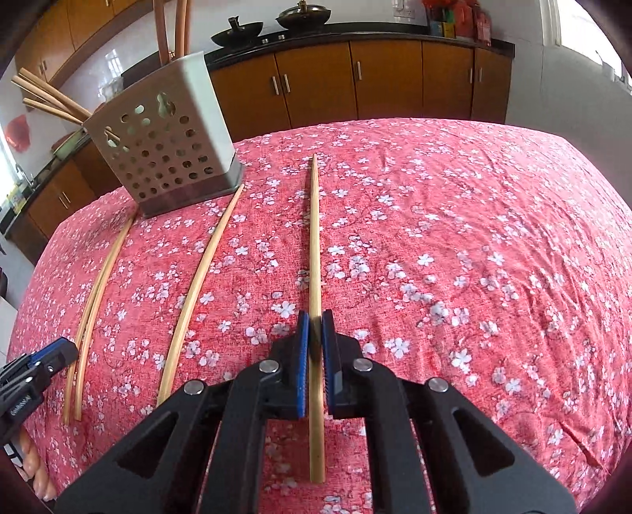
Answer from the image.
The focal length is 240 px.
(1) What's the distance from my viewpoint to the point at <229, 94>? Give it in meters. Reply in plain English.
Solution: Looks like 0.981 m.
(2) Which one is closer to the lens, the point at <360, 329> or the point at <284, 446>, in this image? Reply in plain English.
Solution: Pretty sure it's the point at <284, 446>.
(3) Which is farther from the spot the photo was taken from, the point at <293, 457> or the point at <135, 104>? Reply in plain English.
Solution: That would be the point at <135, 104>.
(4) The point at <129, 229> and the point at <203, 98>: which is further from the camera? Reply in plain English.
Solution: I'd go with the point at <129, 229>.
